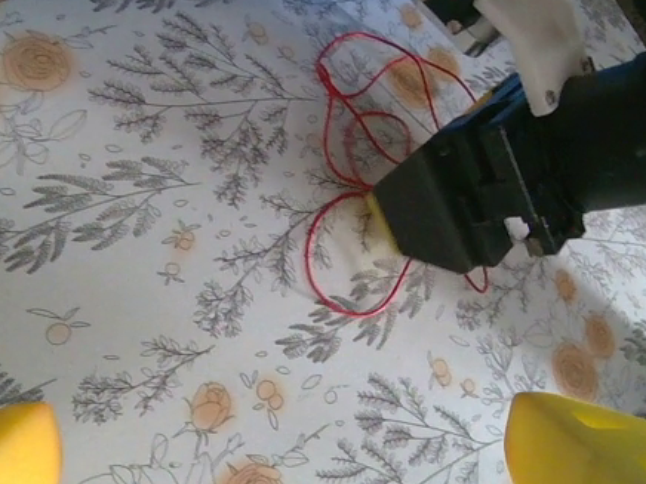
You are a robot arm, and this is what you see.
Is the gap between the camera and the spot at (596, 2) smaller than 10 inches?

No.

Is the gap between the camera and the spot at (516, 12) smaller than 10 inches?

Yes.

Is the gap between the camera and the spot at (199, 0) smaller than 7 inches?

No.

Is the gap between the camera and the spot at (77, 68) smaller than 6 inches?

No.

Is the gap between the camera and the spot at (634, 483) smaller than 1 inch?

No.

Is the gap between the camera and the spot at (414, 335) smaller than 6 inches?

No.

